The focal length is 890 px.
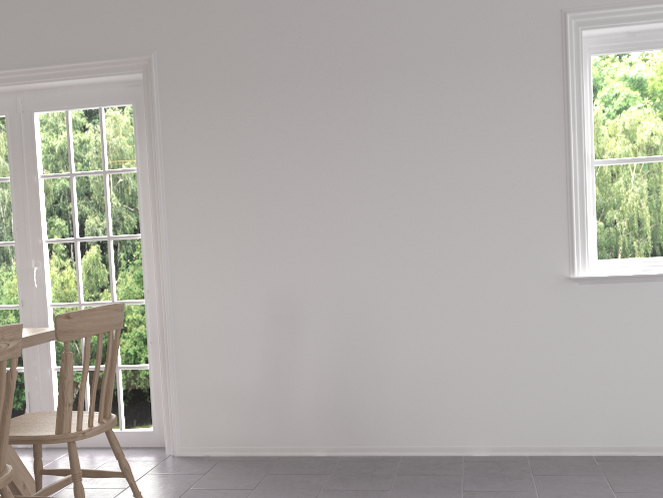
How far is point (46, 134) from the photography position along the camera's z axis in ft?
16.0

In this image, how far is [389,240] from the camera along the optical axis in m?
4.40

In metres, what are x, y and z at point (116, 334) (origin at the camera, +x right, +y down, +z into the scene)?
(-0.81, 0.32, 3.31)

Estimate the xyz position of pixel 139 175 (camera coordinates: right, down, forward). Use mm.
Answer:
(-1038, -395, 4787)

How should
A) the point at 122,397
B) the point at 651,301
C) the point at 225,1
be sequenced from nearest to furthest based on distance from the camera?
the point at 651,301 < the point at 225,1 < the point at 122,397

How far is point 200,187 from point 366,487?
172cm

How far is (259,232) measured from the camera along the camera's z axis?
4.50m

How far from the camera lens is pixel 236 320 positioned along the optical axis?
452 cm

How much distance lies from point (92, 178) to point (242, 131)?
96 centimetres

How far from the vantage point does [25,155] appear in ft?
16.1

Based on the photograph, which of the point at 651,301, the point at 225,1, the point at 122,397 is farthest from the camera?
the point at 122,397

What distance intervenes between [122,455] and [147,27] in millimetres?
2270

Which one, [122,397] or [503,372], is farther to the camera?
[122,397]

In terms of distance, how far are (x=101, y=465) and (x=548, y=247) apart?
2.48 meters

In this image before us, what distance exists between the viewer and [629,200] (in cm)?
442

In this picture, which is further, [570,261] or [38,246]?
[38,246]

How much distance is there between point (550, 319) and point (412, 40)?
58.7 inches

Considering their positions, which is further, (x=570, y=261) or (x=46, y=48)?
(x=46, y=48)

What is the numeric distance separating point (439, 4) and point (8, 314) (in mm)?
2866

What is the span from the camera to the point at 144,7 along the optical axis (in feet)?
15.0

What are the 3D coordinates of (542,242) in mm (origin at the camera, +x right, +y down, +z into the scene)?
(998, -26, 4287)

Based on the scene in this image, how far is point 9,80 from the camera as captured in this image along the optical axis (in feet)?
15.5

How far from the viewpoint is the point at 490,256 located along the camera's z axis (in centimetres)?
432
